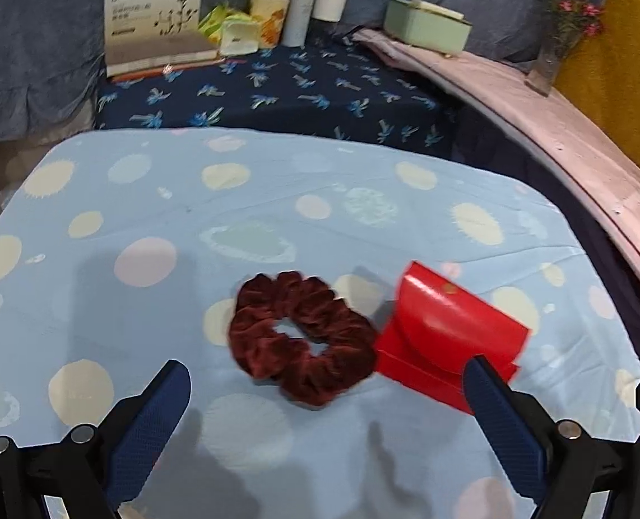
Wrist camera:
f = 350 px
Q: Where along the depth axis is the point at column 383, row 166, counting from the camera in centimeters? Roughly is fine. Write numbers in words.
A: thirty-six centimetres
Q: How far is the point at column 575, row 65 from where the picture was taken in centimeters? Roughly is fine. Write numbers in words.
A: eighty centimetres
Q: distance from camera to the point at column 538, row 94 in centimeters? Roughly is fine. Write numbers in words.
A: eighty-three centimetres
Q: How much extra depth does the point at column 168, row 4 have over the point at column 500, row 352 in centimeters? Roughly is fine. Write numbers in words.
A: thirty-three centimetres
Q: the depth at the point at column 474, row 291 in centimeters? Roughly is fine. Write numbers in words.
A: twenty-seven centimetres
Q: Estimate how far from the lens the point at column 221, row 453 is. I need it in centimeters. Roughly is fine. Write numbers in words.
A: sixteen centimetres
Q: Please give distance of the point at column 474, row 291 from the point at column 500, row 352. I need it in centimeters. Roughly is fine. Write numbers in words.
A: nine centimetres
